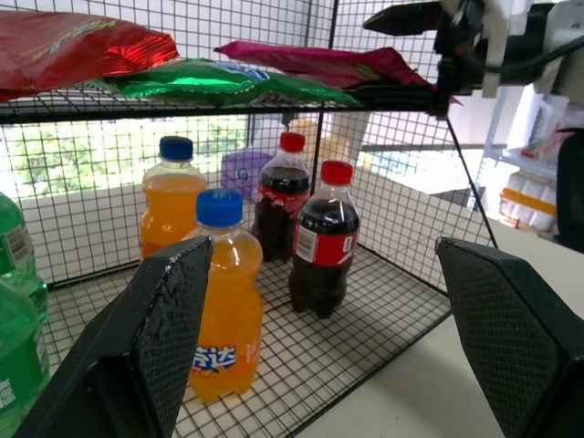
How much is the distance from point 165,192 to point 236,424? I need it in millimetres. About 194 millimetres, straight-line.
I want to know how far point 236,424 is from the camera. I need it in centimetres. 25.8 centimetres.
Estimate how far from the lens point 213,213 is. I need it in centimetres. It's roughly 22.0 centimetres from the lens.
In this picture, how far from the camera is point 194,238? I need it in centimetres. About 9.9 centimetres from the camera.
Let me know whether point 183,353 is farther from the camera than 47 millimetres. Yes
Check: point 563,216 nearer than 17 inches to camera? No
